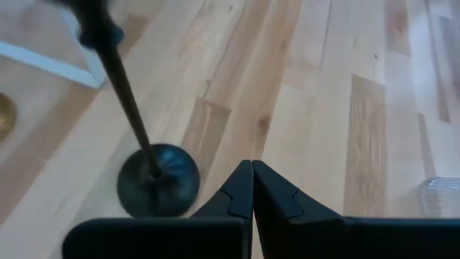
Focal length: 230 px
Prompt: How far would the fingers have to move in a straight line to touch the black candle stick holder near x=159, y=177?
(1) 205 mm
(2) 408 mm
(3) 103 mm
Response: (3)

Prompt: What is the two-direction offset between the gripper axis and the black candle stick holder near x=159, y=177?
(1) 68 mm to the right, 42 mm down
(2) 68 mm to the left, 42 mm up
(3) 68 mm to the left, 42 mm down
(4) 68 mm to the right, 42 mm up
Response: (3)

